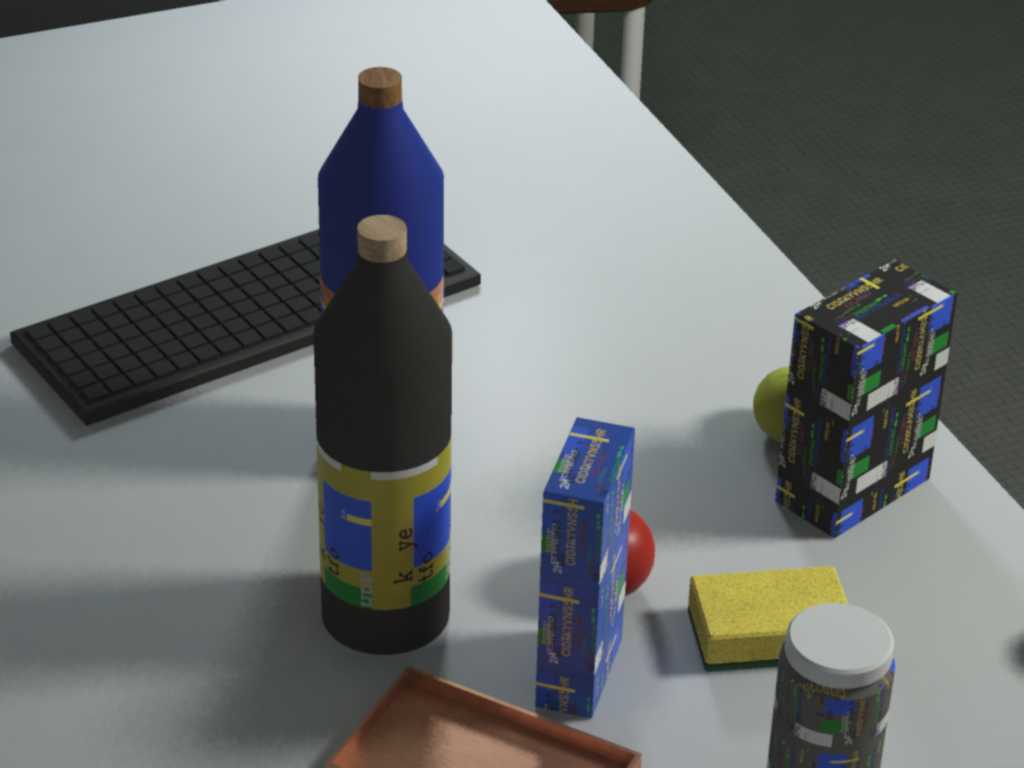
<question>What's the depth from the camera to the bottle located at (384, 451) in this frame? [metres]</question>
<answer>1.58 metres or so.</answer>
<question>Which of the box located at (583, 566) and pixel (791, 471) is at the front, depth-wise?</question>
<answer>The box located at (583, 566), I think.</answer>
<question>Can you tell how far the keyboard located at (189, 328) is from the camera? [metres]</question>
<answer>Approximately 1.96 metres.</answer>
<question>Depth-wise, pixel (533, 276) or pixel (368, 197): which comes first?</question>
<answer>Pixel (368, 197) is nearer.</answer>
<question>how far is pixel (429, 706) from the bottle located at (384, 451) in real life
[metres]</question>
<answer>Close to 0.18 metres.</answer>
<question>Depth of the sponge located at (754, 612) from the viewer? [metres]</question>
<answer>Somewhere near 1.67 metres.</answer>
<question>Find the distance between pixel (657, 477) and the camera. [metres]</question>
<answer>I'd estimate 1.84 metres.</answer>
